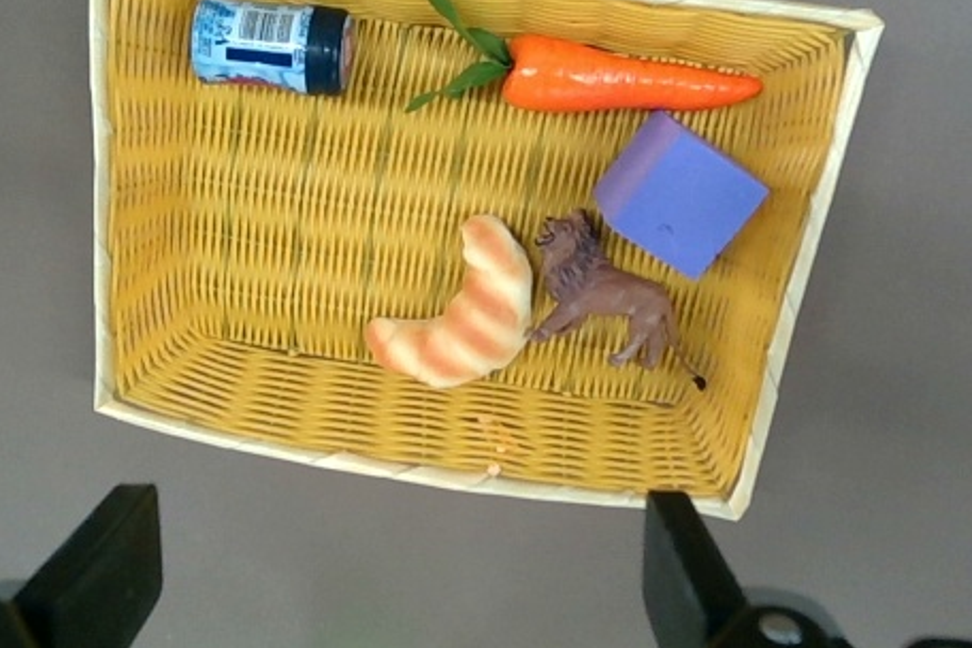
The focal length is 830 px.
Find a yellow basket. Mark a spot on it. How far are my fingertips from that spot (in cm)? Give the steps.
Where the fingertips would meet: at (411, 508), depth: about 16.4 cm
Yellow basket: at (269, 220), depth: about 50.7 cm
Ahead = object depth - fingertip depth = 50.7 - 16.4 = 34.3 cm
Right of the fingertips: about -11.0 cm
Down from the fingertips: about -5.2 cm
Distance = sqrt(ahead^2 + right^2 + down^2) = sqrt(34.3^2 + (-11.0)^2 + (-5.2)^2) = 36.4 cm
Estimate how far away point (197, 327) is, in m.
0.53
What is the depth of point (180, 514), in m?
0.58
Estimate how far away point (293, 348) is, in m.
0.53
